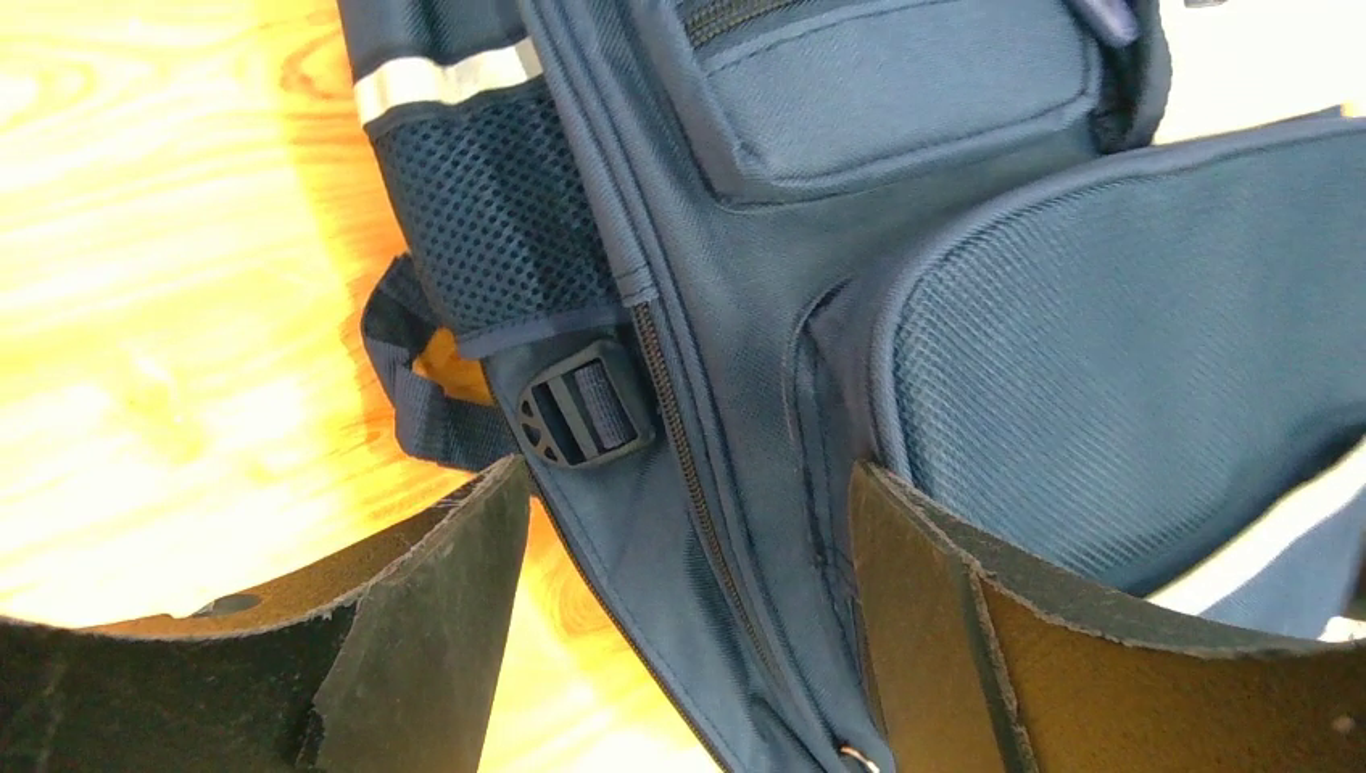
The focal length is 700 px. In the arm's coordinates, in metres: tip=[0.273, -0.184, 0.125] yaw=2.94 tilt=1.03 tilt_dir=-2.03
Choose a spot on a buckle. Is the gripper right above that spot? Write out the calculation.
Buckle: pixel (577, 417)
Where the gripper would land: (560, 465)
Offset right in the picture ≈ -0.016 m, ignoring height (the point only appears right of the landing spot because of the viewpoint)
Offset up in the picture ≈ 0.013 m
Picture right, in the arm's axes = (cos(yaw), sin(yaw)) = (cos(2.94), sin(2.94)) = (-0.980, 0.200)
Picture up, in the arm's axes = (-sin(yaw), cos(yaw)) = (-0.200, -0.980)
Move = offset right * picture right + offset up * picture up = -0.016 * (-0.980, 0.200) + 0.013 * (-0.200, -0.980) = (0.013, -0.016) m
Target = tip + move = (0.273, -0.184) + (0.013, -0.016) = (0.286, -0.200) m
Length of the move = sqrt(0.013^2 + (-0.016)^2) = 0.021 m
Lined up (within 0.02 m)? 0.021 >= 0.02, so no
